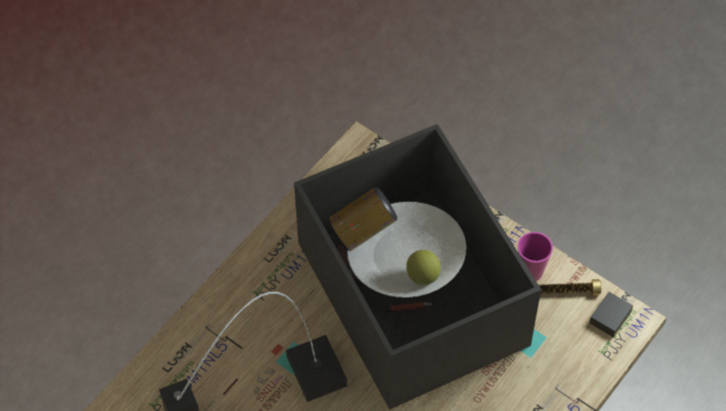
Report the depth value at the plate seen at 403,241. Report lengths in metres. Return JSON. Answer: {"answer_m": 3.05}
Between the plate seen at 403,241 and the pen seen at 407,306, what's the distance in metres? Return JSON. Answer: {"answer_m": 0.14}
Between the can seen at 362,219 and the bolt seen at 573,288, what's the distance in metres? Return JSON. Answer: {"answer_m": 0.45}
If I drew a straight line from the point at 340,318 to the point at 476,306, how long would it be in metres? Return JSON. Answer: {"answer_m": 0.26}
